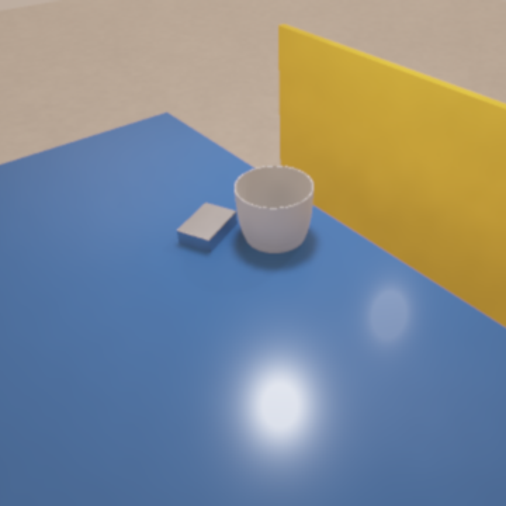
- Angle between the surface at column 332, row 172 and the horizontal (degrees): 90°
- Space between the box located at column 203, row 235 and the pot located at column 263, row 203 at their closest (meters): 0.013 metres
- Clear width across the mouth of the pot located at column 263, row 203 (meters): 0.113 metres
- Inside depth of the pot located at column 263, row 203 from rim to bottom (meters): 0.080 metres
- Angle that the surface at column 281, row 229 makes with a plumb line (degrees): 5°
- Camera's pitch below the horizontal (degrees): 40°
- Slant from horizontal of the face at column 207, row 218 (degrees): 0°
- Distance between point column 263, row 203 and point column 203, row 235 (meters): 0.122 metres
